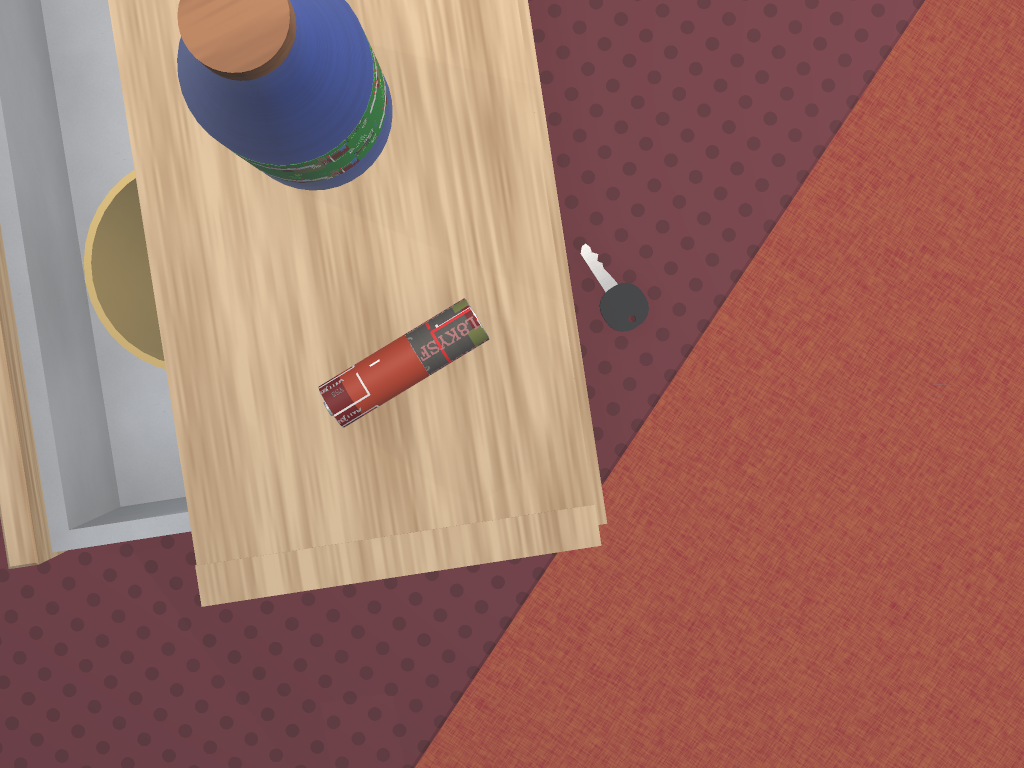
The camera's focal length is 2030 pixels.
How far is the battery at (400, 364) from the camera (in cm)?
76.6
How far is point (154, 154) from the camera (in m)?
0.772
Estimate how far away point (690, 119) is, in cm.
110.5
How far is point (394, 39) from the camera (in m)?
0.772
